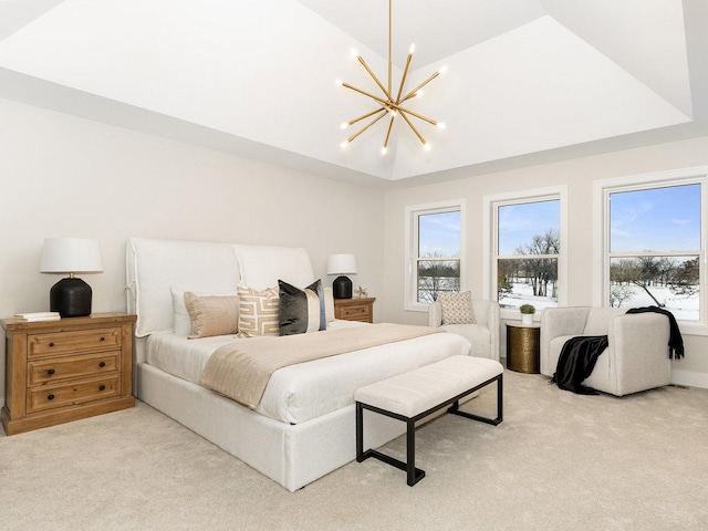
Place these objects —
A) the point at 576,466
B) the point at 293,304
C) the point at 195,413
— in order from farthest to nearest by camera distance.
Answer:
the point at 293,304 → the point at 195,413 → the point at 576,466

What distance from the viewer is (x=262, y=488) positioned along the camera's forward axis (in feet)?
6.78

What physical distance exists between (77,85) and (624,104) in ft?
15.2

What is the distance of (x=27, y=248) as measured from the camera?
316 centimetres

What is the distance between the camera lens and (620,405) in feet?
11.2

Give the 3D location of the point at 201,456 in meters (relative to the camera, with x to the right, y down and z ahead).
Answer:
(-0.92, 1.15, 2.42)

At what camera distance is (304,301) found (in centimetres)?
340

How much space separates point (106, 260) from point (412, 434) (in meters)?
3.06

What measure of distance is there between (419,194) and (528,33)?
8.61ft

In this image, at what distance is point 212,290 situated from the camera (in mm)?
3885

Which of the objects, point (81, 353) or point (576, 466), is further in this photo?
point (81, 353)

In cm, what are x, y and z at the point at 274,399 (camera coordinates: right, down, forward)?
(-41, 70, 211)

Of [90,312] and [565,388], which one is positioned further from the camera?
[565,388]

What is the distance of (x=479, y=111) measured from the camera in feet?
14.9

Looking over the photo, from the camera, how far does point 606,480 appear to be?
2.17m

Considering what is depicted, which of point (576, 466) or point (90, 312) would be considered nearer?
point (576, 466)

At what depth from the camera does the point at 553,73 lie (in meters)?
3.93

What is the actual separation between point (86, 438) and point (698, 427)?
4279 millimetres

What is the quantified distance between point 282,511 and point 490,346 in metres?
3.39

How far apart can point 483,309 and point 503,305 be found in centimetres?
49

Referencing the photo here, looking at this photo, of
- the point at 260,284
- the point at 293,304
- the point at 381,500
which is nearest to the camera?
the point at 381,500

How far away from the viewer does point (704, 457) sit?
2.44 m

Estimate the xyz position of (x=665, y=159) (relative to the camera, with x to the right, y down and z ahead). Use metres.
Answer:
(3.22, -1.09, 4.16)
